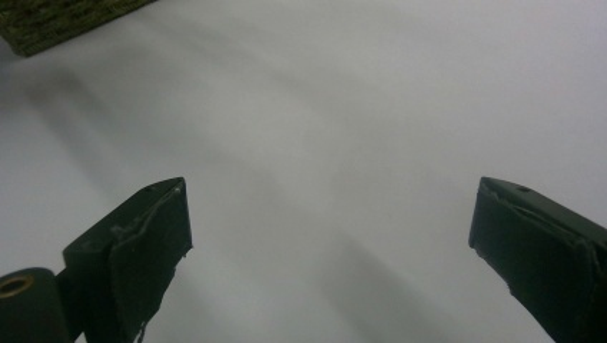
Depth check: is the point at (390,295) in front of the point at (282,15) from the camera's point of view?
Yes.
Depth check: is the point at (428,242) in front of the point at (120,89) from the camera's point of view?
Yes.
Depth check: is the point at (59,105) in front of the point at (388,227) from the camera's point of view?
No.
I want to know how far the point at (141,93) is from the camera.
~0.23 m.
